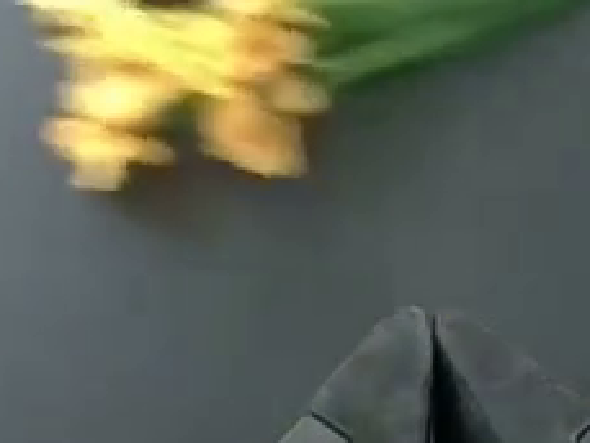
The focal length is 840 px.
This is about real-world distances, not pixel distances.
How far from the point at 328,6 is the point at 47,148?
109mm

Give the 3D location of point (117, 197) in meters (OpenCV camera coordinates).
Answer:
(-0.059, -0.008, 0.287)

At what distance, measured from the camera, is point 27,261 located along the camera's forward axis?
279 millimetres

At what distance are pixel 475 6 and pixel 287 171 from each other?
0.098m

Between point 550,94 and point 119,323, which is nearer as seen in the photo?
point 119,323

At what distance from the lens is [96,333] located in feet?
0.887

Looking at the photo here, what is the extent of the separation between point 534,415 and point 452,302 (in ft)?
0.666

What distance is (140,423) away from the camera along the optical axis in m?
0.261

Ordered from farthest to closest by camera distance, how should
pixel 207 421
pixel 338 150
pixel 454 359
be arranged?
pixel 338 150 > pixel 207 421 > pixel 454 359

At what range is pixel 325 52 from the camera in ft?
0.965

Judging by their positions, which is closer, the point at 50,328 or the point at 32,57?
the point at 50,328

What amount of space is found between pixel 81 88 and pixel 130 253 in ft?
0.215

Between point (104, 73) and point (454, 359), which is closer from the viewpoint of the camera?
point (454, 359)

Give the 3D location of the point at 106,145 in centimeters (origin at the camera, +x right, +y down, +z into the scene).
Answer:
(-6.4, -2.6, 29.2)

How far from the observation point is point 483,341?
0.300 ft

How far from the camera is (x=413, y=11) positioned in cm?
30.5

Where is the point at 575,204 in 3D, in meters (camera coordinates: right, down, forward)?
(0.099, -0.006, 0.286)

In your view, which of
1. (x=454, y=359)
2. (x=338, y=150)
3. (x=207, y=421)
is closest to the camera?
(x=454, y=359)

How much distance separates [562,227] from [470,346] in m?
0.207

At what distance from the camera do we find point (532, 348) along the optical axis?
26.9 centimetres

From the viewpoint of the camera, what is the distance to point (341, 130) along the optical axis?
0.970 ft

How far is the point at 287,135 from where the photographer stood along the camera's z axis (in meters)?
0.295

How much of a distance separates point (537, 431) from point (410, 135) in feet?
0.757
